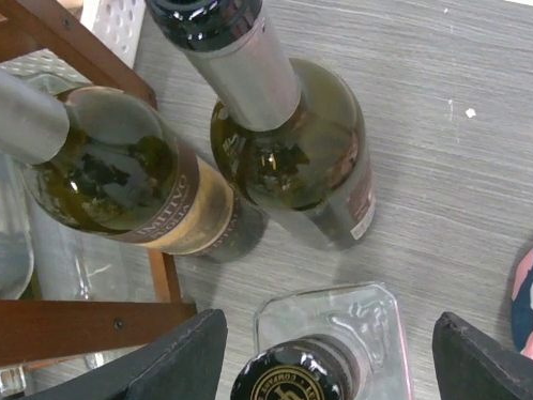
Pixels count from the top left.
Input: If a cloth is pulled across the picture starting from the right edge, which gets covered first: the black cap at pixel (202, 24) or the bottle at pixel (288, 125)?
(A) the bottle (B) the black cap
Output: (A)
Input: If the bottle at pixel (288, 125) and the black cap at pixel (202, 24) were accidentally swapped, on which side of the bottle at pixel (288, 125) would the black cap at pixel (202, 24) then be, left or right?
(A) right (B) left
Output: (A)
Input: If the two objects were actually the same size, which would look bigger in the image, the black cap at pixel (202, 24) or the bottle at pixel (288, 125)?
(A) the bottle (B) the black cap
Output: (B)
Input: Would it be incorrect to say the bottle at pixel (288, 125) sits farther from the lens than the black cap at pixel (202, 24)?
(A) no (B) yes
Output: (A)
